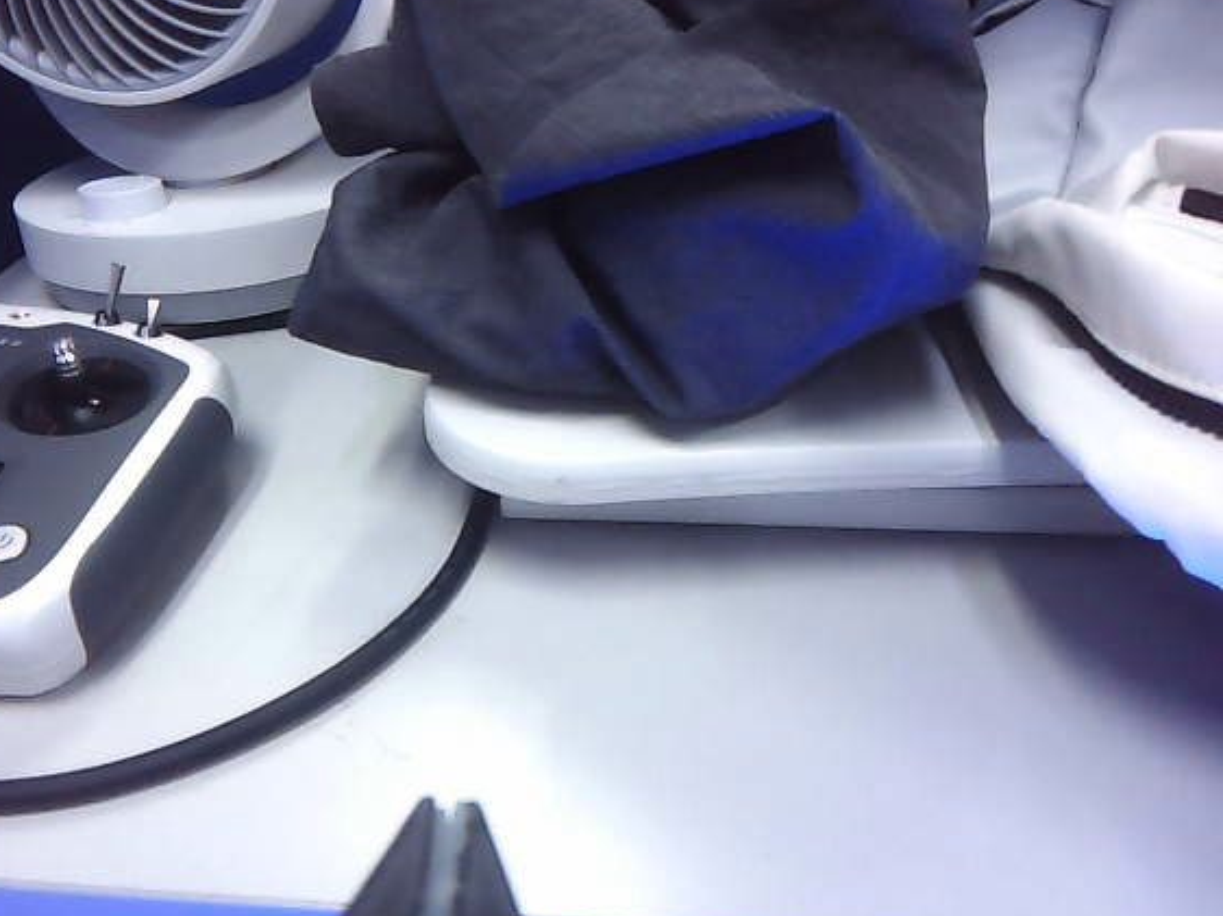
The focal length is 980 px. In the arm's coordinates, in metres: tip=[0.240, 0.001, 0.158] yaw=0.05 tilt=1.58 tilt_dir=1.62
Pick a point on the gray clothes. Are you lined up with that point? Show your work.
Gray clothes: pixel (669, 201)
Spot straight below the gripper: below the image
Gap right in the image ≈ 0.043 m
Gap up in the image ≈ 0.210 m
Image right, in the arm's axes = (cos(yaw), sin(yaw)) = (cos(0.05), sin(0.05)) = (0.999, 0.050)
Image up, in the arm's axes = (-sin(yaw), cos(yaw)) = (-0.050, 0.999)
Move = gap right · image right + gap up · image up = 0.043 · (0.999, 0.050) + 0.210 · (-0.050, 0.999) = (0.032, 0.212) m
Goal = tip + move = (0.240, 0.001) + (0.032, 0.212) = (0.272, 0.213) m
Distance to move = √(0.032² + 0.212²) = 0.214 m
Lined up (within 0.02 m)? 0.214 ≥ 0.02, so no
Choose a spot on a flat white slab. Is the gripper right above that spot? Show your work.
Flat white slab: pixel (745, 442)
Spot straight below the gripper: below the image
Gap right in the image ≈ 0.065 m
Gap up in the image ≈ 0.195 m
Image right, in the arm's axes = (cos(yaw), sin(yaw)) = (cos(0.05), sin(0.05)) = (0.999, 0.050)
Image up, in the arm's axes = (-sin(yaw), cos(yaw)) = (-0.050, 0.999)
Move = gap right · image right + gap up · image up = 0.065 · (0.999, 0.050) + 0.195 · (-0.050, 0.999) = (0.055, 0.198) m
Goal = tip + move = (0.240, 0.001) + (0.055, 0.198) = (0.295, 0.199) m
Distance to move = √(0.055² + 0.198²) = 0.205 m
Lined up (within 0.02 m)? 0.205 ≥ 0.02, so no
